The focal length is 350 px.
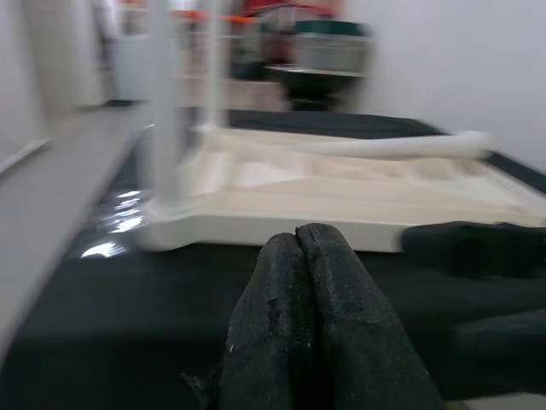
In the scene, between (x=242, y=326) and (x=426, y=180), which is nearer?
(x=242, y=326)

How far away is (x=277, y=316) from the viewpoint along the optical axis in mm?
62

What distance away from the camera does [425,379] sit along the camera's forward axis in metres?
0.057

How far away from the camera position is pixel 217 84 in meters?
0.635

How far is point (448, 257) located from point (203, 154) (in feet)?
1.477

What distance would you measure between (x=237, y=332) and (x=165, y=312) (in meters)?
0.247

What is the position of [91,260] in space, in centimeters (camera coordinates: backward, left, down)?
(-33.9, 18.0, 5.6)

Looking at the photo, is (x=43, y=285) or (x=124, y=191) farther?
(x=124, y=191)

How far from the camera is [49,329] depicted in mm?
265

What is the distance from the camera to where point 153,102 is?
296 millimetres

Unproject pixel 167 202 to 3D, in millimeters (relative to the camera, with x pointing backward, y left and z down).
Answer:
(-337, 104, -1)

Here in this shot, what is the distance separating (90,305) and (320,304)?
283 mm

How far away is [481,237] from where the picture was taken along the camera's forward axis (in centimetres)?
17.2

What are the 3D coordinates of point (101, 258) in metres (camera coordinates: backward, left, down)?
(-0.342, 0.171, 0.054)

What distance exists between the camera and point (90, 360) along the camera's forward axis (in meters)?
0.267

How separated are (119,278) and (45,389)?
0.096m

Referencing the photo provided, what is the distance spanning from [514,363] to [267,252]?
10.2cm

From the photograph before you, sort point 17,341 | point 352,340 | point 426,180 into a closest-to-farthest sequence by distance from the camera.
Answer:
point 352,340
point 17,341
point 426,180

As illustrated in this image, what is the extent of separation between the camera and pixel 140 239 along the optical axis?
0.378 metres

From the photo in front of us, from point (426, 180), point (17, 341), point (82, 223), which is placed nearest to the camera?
point (17, 341)

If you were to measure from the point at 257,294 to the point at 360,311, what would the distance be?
2.0cm

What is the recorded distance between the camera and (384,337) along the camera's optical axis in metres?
0.060

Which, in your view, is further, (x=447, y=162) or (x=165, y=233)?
(x=447, y=162)
